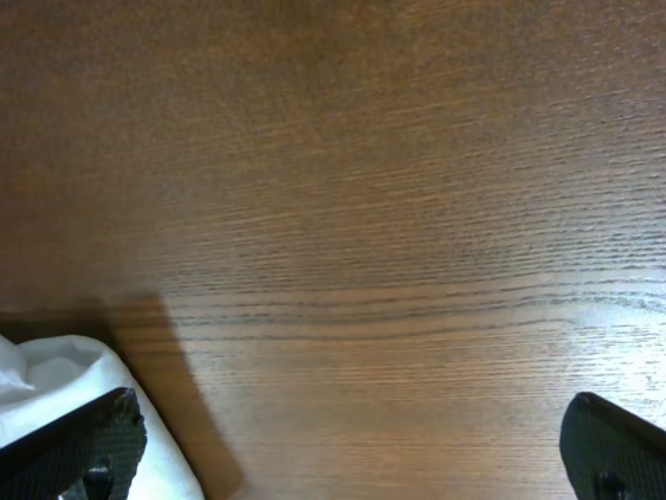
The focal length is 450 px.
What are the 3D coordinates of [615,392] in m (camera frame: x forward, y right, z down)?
(0.207, 0.135, 0.068)

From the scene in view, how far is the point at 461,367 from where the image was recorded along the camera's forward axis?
220 millimetres

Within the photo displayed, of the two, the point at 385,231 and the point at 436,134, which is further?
the point at 385,231

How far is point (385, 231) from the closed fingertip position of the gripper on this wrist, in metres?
0.12

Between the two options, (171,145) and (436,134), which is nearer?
(436,134)

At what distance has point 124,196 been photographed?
22.2 centimetres

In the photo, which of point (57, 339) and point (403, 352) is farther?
point (57, 339)

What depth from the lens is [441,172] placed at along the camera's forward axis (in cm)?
18.4

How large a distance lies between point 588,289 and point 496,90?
9.5cm

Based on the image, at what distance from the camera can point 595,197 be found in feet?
0.57

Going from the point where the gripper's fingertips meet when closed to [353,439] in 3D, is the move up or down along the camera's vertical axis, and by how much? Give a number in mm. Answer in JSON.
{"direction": "down", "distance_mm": 73}

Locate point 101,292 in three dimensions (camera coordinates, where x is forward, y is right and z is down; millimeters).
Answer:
(251, -126, 23)

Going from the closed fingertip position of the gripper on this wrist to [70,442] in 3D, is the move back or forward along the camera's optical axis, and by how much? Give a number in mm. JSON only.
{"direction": "back", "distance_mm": 22}

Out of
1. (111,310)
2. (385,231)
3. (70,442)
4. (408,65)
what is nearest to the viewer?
(70,442)

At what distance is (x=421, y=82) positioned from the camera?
0.564 ft

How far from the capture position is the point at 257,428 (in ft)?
0.88

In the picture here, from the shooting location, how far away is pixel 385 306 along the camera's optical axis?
0.706 feet

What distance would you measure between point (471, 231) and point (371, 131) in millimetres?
60

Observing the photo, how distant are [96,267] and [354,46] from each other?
17.6 centimetres

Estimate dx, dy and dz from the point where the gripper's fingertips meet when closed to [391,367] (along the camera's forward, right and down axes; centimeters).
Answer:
(13.4, 2.6, 2.5)

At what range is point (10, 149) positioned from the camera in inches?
8.89

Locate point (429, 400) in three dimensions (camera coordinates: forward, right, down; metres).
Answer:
(0.233, 0.051, 0.078)

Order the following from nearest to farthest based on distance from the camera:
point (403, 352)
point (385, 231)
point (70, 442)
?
1. point (70, 442)
2. point (385, 231)
3. point (403, 352)

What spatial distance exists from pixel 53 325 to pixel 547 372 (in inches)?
10.77

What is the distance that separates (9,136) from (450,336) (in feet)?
0.77

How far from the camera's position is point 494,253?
0.19 m
